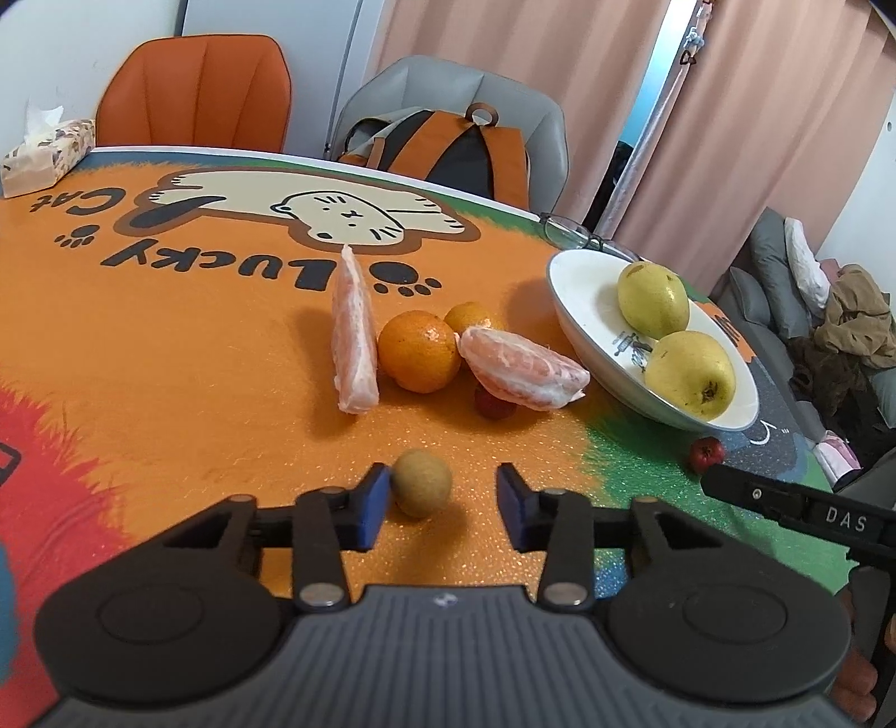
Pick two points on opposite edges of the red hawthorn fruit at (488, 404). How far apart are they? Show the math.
Real span: about 2.2 cm
Endpoints: (474, 397), (510, 416)
Span in pixels = sqrt((510 - 474)^2 + (416 - 397)^2) = 41 px
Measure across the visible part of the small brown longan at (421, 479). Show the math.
Real span: about 2.9 cm
Endpoints: (421, 520), (422, 448)
Span in pixels = sqrt((422 - 421)^2 + (520 - 448)^2) = 72 px
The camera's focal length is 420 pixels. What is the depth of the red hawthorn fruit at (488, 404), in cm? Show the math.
Depth = focal length * real span / span in pixels = 420 * 2.2 / 41 = 22.5 cm
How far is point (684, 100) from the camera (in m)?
1.145
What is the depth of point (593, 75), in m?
1.158
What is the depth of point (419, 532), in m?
0.166
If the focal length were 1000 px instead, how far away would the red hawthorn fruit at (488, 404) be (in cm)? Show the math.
Depth = focal length * real span / span in pixels = 1000 * 2.2 / 41 = 53.7 cm
